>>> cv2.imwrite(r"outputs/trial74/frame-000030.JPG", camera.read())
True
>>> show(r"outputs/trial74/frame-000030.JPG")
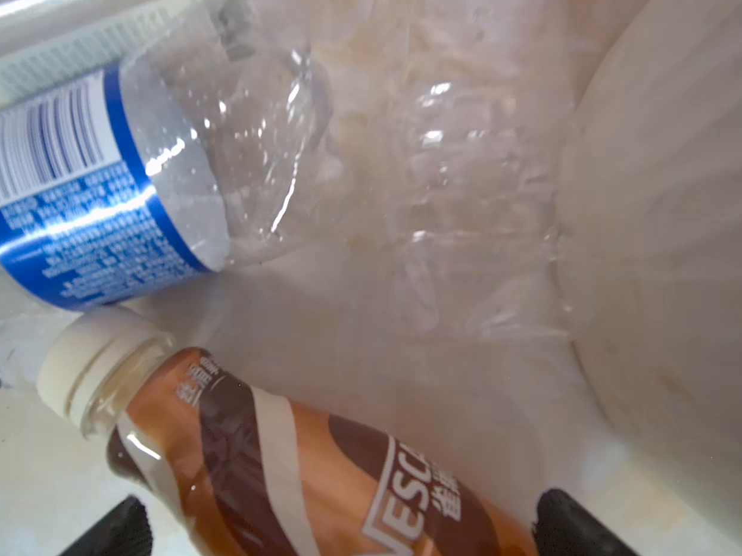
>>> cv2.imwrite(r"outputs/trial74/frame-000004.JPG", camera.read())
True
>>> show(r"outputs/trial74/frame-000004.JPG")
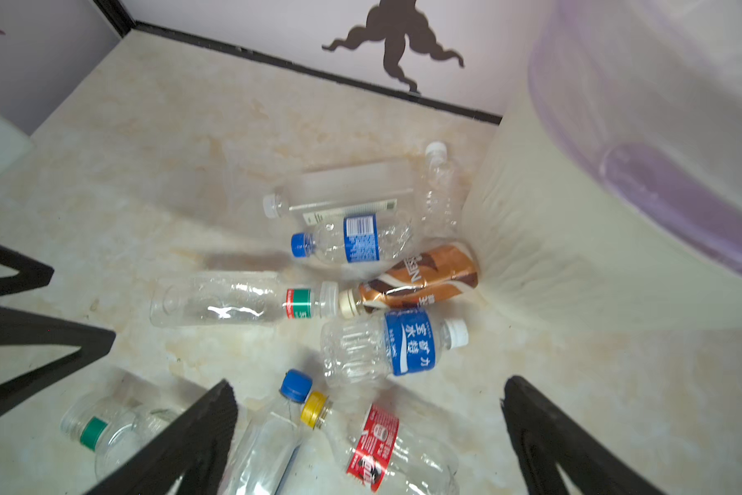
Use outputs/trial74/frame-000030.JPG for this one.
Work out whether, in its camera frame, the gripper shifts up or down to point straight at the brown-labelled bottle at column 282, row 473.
Up.
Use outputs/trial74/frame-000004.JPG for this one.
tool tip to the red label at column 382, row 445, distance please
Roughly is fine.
208 mm.
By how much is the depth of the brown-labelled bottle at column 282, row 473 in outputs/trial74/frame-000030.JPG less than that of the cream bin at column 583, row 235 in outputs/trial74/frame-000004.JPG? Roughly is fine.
87 mm.
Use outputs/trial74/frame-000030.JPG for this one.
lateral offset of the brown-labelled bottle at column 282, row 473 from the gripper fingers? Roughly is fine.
Left by 12 mm.
